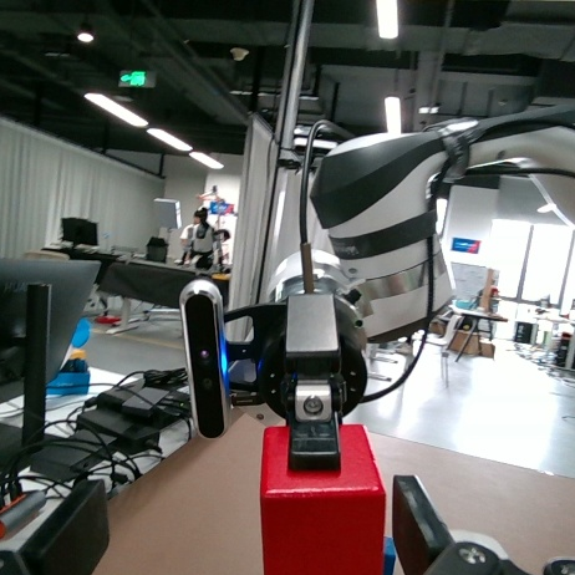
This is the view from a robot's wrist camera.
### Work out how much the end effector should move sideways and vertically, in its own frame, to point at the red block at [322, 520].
1.2 in to the right, 2.4 in down

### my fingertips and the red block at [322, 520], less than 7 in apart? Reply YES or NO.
YES

